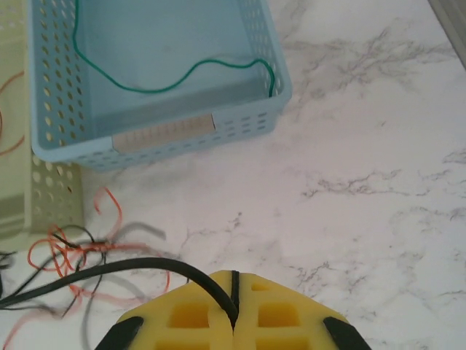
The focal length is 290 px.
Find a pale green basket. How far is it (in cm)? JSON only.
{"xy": [41, 192], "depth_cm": 22.9}
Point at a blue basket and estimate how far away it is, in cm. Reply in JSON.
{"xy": [97, 125], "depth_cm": 31.6}
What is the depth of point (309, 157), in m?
0.289
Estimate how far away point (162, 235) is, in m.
0.283
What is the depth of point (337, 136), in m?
0.292
